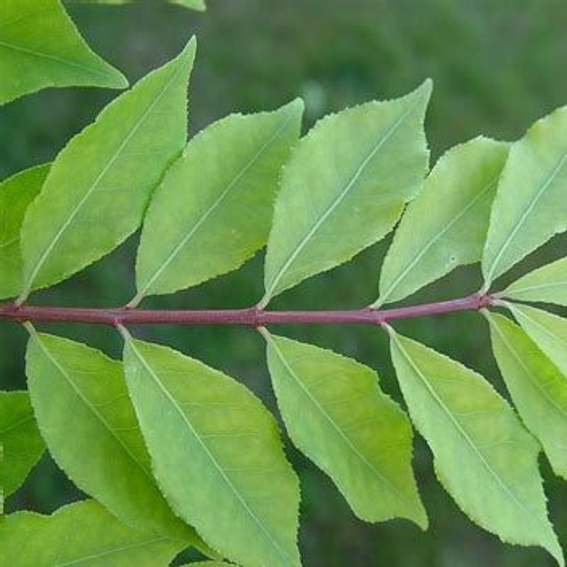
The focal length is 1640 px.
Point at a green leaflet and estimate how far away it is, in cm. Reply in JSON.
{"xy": [105, 176], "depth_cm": 28.2}
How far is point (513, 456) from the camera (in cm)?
29.2
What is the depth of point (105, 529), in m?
0.281
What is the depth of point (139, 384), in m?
0.281
